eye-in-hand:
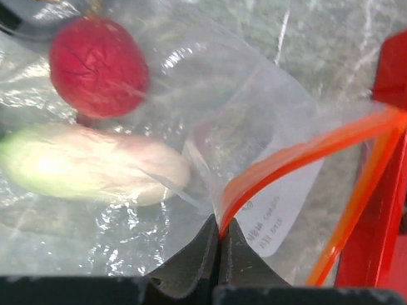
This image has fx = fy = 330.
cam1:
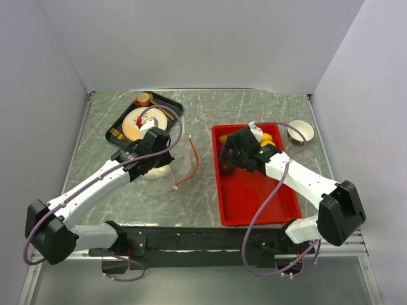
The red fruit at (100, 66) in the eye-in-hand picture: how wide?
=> 67 mm.
